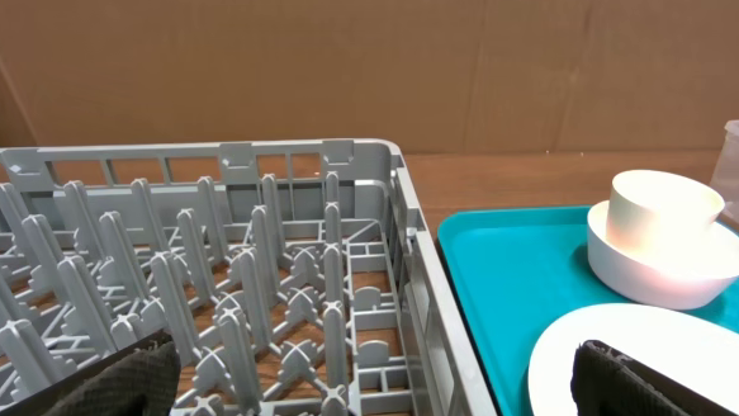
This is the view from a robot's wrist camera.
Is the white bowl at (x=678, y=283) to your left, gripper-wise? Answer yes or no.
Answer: no
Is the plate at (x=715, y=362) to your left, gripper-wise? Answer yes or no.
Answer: no
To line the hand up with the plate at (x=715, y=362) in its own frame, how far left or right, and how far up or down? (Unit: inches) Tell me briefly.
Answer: Shift 9.1 in right and 5.7 in down.
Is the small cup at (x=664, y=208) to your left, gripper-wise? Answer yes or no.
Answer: no
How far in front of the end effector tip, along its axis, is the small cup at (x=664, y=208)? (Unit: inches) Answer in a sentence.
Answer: Measured along the approach axis, the fingertips are short of the small cup at (x=664, y=208) by 8.0 in.
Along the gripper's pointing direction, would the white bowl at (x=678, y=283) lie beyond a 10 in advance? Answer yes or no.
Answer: no
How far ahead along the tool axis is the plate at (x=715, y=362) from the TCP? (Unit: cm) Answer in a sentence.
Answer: The remaining forward travel before the fingers are even with the plate at (x=715, y=362) is 13.5 cm.
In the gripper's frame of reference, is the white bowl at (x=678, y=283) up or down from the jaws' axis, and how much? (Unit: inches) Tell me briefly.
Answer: Shift 4.4 in down.
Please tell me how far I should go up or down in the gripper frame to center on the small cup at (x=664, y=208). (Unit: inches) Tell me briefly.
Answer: The gripper should go 2.4 in down.
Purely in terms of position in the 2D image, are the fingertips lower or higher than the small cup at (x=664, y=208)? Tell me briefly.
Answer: The fingertips are lower in the 2D image.
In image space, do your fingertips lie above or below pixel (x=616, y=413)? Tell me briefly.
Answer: The fingertips appear above pixel (x=616, y=413) in the photo.
